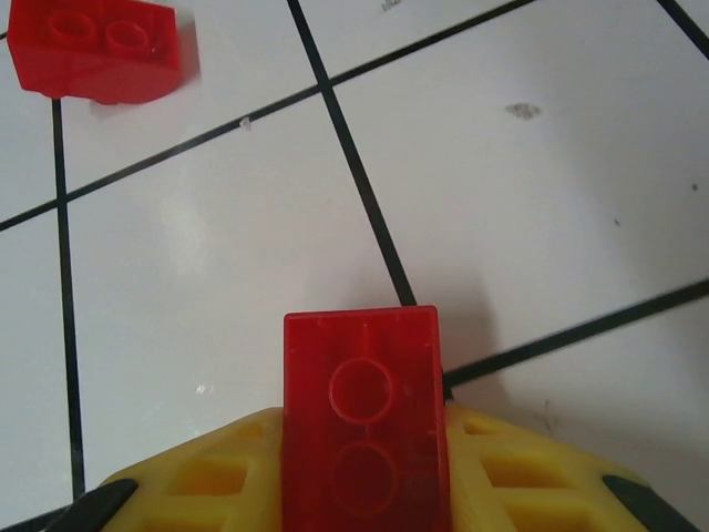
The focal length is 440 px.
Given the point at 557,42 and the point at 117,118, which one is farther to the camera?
the point at 117,118

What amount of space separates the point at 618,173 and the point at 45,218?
179 millimetres

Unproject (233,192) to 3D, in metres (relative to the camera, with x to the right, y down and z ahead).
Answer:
(-0.038, -0.024, 0.136)

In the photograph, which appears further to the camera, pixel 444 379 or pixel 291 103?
pixel 291 103

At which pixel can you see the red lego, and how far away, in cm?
(363, 432), 7.8 cm

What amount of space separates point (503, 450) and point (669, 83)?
110 mm

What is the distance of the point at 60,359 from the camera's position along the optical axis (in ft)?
0.428

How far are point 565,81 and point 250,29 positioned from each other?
109 mm

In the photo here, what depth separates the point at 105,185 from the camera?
150 millimetres

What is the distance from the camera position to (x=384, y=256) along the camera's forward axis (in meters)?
0.119

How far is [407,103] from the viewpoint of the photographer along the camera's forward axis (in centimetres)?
13.3

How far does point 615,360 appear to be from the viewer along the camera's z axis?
3.86 inches

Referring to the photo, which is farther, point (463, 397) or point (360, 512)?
point (463, 397)

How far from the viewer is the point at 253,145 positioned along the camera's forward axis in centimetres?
14.1

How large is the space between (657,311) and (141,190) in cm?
15.2

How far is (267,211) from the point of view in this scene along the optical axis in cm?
13.1

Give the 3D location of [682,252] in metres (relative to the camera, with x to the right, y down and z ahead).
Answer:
(0.078, -0.004, 0.102)

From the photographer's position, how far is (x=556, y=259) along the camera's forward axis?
0.108 meters
